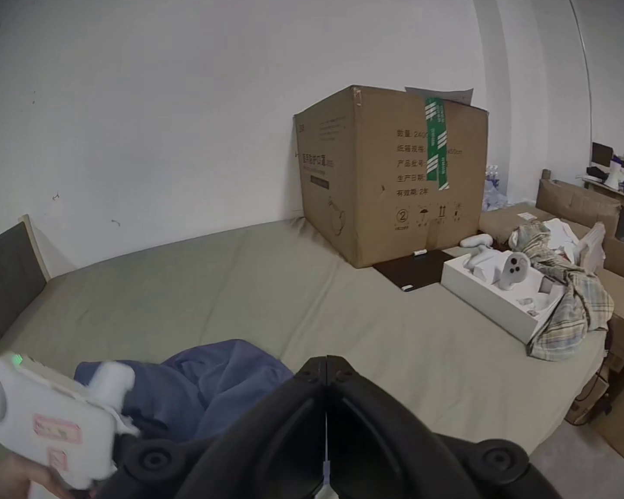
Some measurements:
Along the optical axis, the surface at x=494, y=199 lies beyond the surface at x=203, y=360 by 55.1 cm.
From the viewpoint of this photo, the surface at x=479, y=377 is 31.1 cm away.
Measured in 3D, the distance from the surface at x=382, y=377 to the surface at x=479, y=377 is 17.0 cm.
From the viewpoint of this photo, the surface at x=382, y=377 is 35.4 cm away.
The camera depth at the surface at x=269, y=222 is 116.5 cm.
